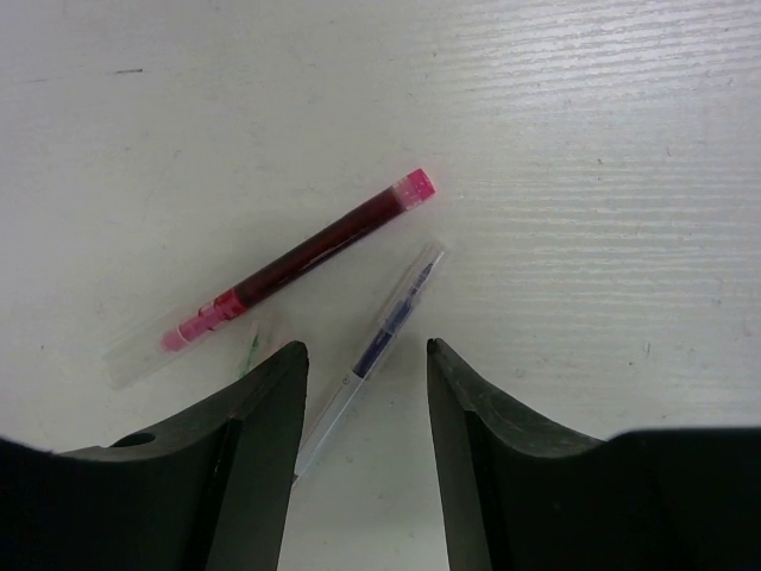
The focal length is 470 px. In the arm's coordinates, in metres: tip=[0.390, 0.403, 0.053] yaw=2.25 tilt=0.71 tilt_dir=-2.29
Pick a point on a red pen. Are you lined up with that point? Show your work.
Red pen: at (413, 189)
Going straight down, the gripper lands at: (375, 334)
Error right in the image ≈ 0.014 m
Error up in the image ≈ 0.049 m
Image right, in the arm's axes = (cos(yaw), sin(yaw)) = (cos(2.25), sin(2.25)) = (-0.628, 0.778)
Image up, in the arm's axes = (-sin(yaw), cos(yaw)) = (-0.778, -0.628)
Move = error right · image right + error up · image up = 0.014 · (-0.628, 0.778) + 0.049 · (-0.778, -0.628) = (-0.047, -0.020) m
Target = tip + move = (0.390, 0.403) + (-0.047, -0.020) = (0.343, 0.383) m
Length of the move = √((-0.047)² + (-0.020)²) = 0.051 m
Lined up (within 0.02 m)? 0.051 ≥ 0.02, so no
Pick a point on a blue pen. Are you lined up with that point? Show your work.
Blue pen: at (395, 314)
Going straight down, the gripper lands at: (375, 334)
Error right in the image ≈ 0.007 m
Error up in the image ≈ 0.007 m
Image right, in the arm's axes = (cos(yaw), sin(yaw)) = (cos(2.25), sin(2.25)) = (-0.628, 0.778)
Image up, in the arm's axes = (-sin(yaw), cos(yaw)) = (-0.778, -0.628)
Move = error right · image right + error up · image up = 0.007 · (-0.628, 0.778) + 0.007 · (-0.778, -0.628) = (-0.010, 0.001) m
Target = tip + move = (0.390, 0.403) + (-0.010, 0.001) = (0.380, 0.404) m
Length of the move = √((-0.010)² + 0.001²) = 0.010 m
Lined up (within 0.02 m)? 0.010 < 0.02, so yes
